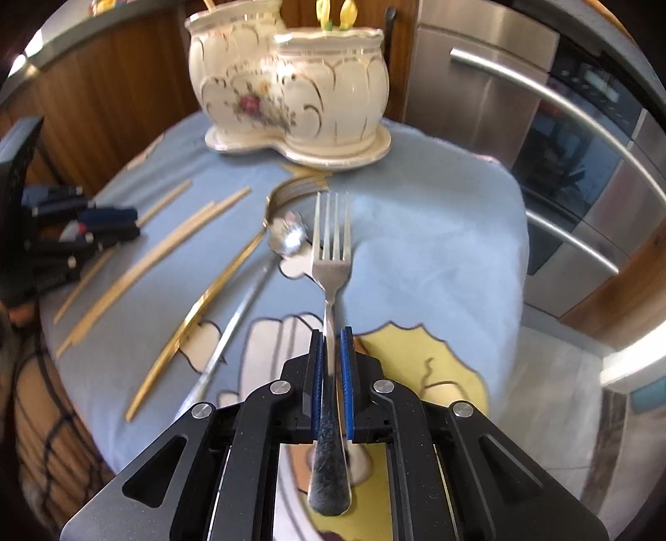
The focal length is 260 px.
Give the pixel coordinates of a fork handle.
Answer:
[330,420]

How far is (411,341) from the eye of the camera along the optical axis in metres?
0.128

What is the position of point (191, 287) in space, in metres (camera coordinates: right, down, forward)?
(-0.090, 0.008, 0.145)

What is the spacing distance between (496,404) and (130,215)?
0.301 m

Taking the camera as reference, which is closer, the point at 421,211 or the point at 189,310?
the point at 189,310

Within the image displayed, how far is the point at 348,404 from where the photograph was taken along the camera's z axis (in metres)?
0.074

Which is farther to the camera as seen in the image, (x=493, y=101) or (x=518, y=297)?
(x=493, y=101)

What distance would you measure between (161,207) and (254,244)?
112 millimetres

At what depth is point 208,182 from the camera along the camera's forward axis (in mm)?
199

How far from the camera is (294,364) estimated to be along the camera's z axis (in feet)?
0.305

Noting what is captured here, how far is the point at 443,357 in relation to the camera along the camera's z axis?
122 mm

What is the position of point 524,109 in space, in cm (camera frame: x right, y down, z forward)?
(28.5, -24.8, 24.1)

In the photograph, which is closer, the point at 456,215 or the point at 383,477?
the point at 383,477

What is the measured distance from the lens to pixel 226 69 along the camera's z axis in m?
0.132

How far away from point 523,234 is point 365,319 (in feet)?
0.521

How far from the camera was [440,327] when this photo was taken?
0.132 m

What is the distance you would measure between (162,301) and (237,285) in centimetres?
5.4

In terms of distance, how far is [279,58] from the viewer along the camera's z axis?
0.397ft
